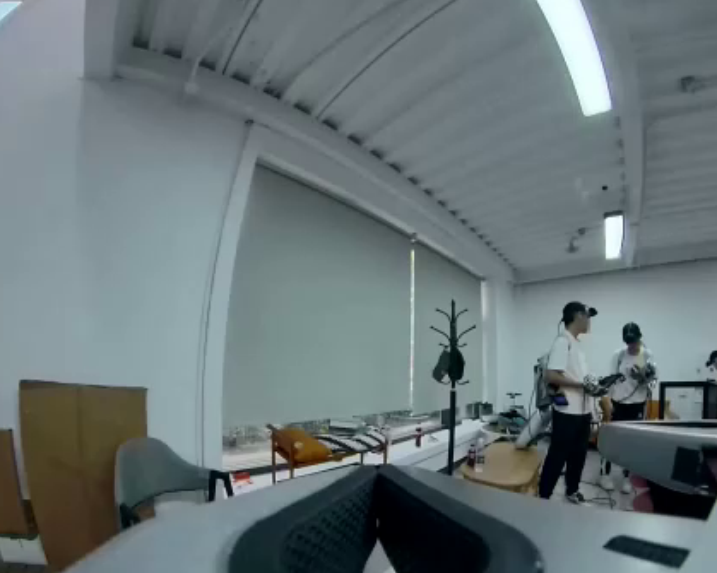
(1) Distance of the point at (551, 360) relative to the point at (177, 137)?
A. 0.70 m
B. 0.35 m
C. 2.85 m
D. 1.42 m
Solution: C. 2.85 m
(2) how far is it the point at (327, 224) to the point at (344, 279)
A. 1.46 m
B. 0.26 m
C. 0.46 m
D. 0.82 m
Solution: C. 0.46 m
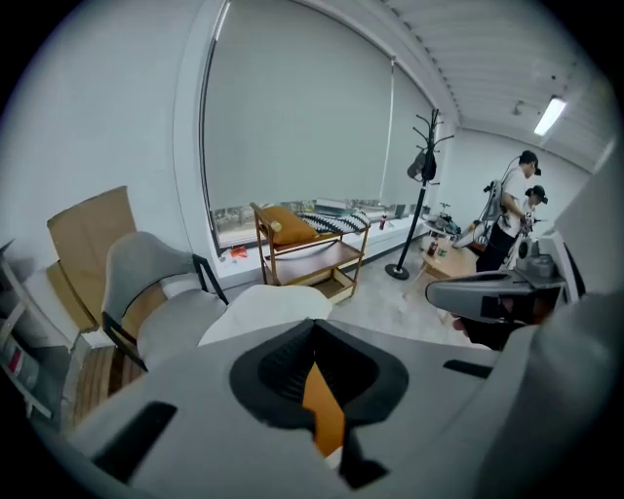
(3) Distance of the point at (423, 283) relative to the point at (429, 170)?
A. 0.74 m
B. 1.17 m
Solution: B. 1.17 m
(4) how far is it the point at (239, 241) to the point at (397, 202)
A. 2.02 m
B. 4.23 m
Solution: A. 2.02 m
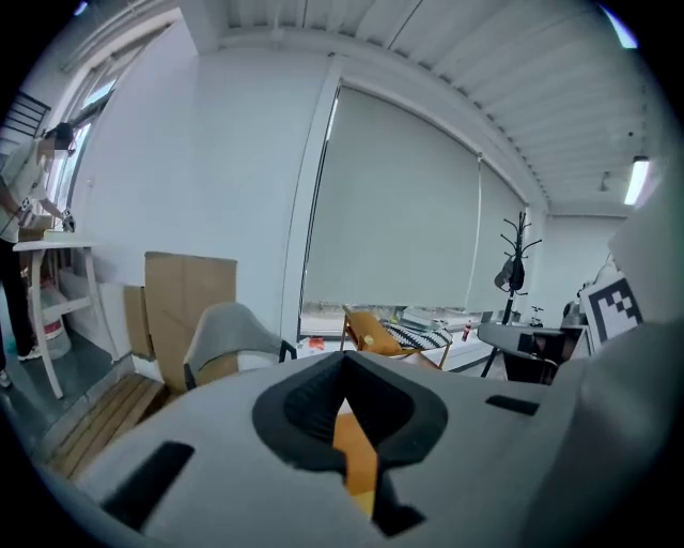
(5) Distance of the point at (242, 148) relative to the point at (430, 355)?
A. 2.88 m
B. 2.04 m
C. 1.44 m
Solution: B. 2.04 m
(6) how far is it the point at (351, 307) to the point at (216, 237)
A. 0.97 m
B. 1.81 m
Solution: A. 0.97 m
